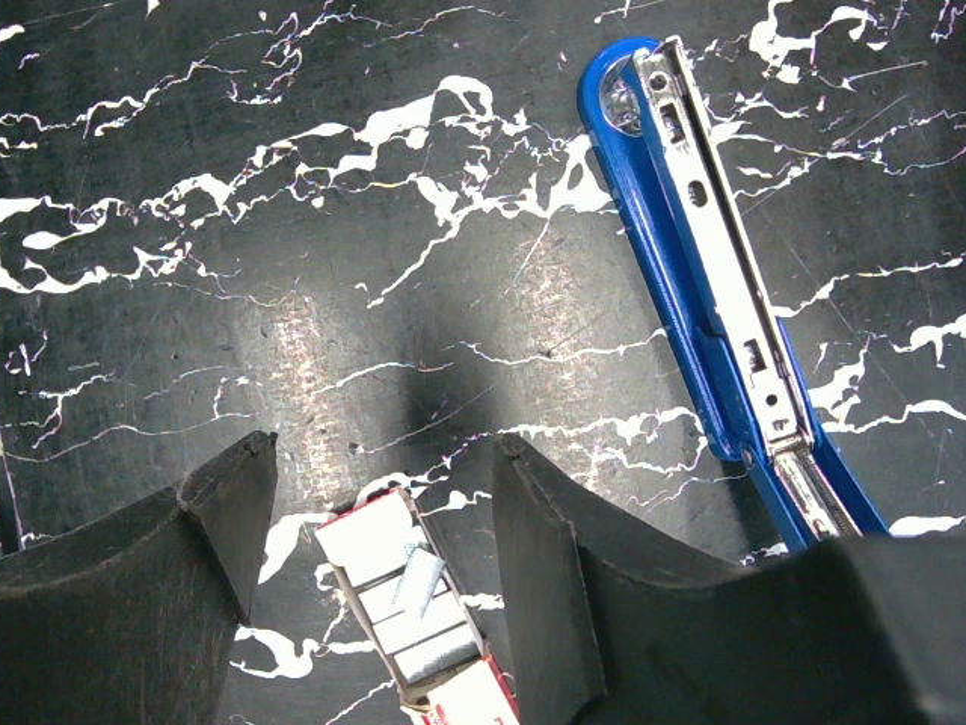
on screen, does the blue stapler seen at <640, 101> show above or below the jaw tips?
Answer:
above
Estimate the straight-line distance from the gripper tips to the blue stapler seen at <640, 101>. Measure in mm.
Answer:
roughly 145 millimetres
